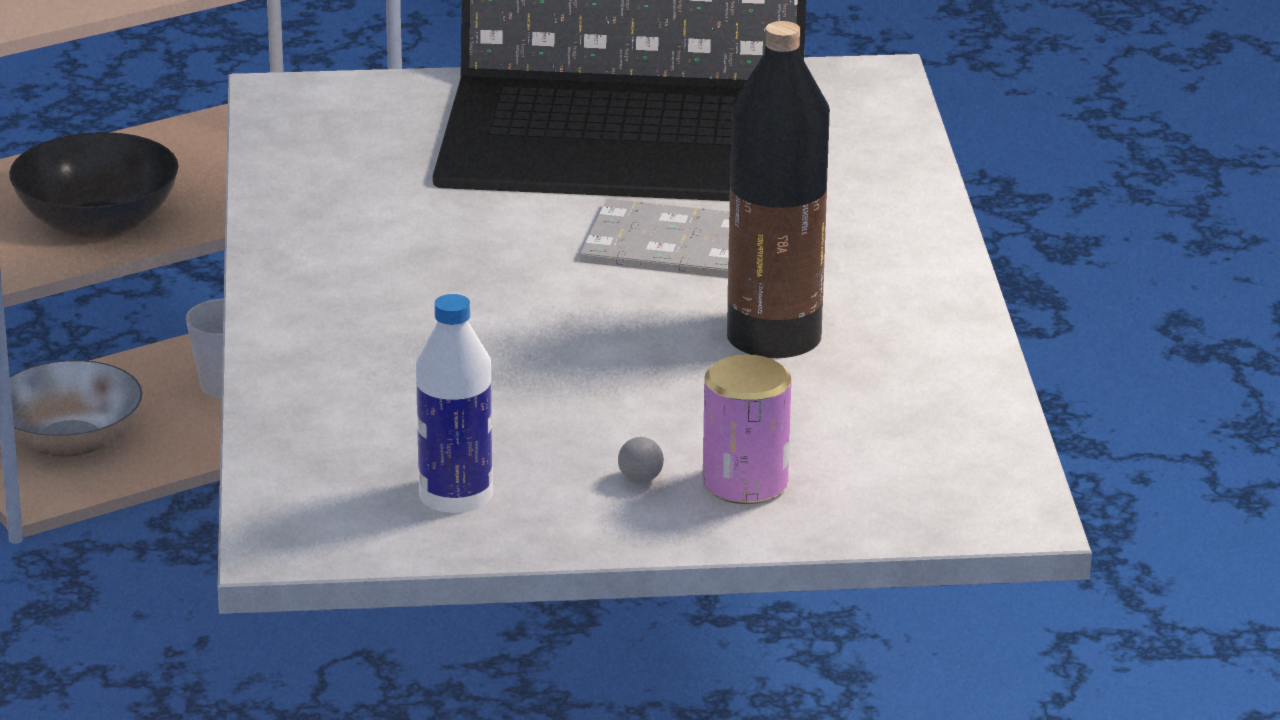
the bottle at pixel 778,203 depth (from camera) (feet) ... 11
camera depth of the can at pixel 746,429 (feet) ... 11
the spot at pixel 601,119 depth value (feet) ... 13
sensor-to-laptop at pixel 603,95 distance (feet) ... 13
the ball at pixel 640,459 z-depth (feet) ... 11
